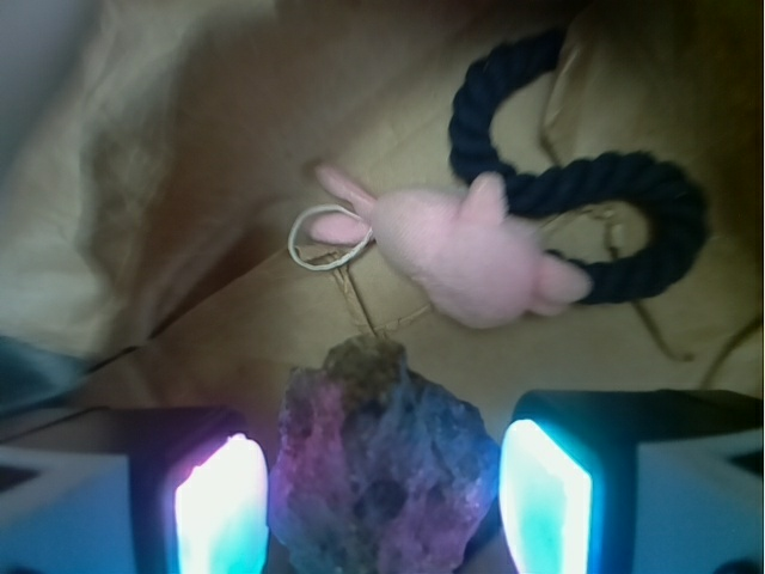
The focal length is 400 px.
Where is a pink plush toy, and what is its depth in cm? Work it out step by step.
Pixel: (460, 244)
Edges: (419, 287), (486, 173)
Size in pixels = sqrt((486 - 419)**2 + (287 - 173)**2) = 132 px
True size ~ 4.4 cm
Distance = focal length * true size / size in pixels = 400 * 4.4 / 132 = 13.3 cm
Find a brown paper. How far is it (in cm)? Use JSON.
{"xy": [178, 181], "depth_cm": 13.6}
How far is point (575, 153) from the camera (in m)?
0.15
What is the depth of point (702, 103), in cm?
13.9
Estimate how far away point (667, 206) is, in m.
0.14
